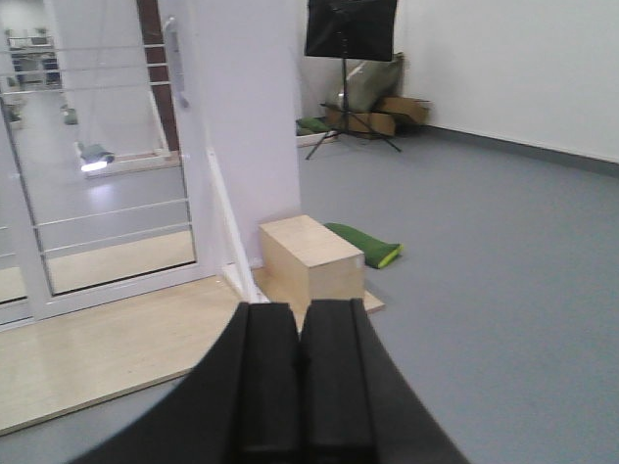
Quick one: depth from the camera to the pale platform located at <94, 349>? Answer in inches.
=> 65.0 inches.
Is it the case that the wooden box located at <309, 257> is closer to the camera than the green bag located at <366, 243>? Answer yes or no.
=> Yes.
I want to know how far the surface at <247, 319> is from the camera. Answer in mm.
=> 126 millimeters.
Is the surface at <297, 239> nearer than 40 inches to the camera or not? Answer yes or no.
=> No.
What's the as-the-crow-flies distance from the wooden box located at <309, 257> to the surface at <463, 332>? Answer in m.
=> 0.591 meters.
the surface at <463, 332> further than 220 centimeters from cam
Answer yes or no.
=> No.
